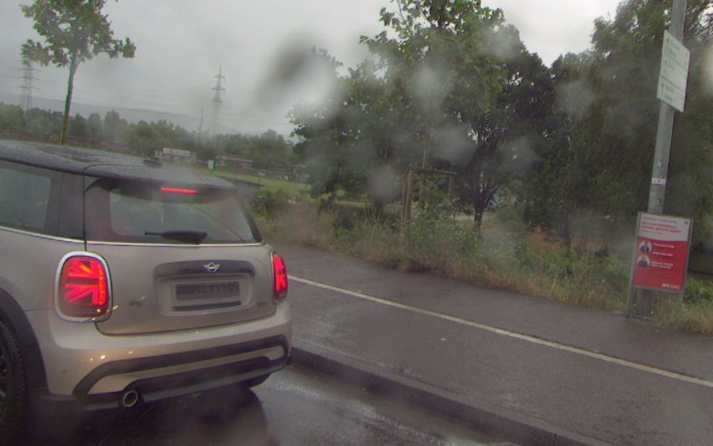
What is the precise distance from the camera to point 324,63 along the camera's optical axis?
1769 inches

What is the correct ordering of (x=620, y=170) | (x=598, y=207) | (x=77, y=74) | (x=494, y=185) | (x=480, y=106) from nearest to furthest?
(x=480, y=106), (x=77, y=74), (x=620, y=170), (x=598, y=207), (x=494, y=185)

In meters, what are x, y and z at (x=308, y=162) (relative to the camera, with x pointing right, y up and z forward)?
(-3.12, 3.94, 45.38)

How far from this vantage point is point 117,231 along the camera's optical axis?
148 inches

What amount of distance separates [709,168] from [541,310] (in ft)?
93.8

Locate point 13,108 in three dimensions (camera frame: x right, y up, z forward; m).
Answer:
(-10.68, 3.54, 22.71)

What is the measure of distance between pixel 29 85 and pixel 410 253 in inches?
693

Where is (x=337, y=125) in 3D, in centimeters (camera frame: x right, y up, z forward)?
(-110, 612, 4350)

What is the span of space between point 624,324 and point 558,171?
37261mm

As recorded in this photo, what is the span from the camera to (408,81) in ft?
40.1

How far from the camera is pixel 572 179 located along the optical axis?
33850 mm

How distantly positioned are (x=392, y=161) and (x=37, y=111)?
2898 cm

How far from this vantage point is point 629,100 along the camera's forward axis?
1193 inches

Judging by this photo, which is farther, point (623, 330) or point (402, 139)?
point (402, 139)

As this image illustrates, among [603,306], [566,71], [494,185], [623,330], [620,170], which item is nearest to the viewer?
[623,330]

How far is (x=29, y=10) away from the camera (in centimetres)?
1901

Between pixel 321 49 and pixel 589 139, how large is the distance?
69.5 ft

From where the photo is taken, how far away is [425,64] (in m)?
11.4

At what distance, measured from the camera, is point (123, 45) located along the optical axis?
18.1 meters

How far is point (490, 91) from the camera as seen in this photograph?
10.7 m

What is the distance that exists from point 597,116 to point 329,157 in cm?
1790

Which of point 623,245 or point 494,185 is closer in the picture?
point 623,245
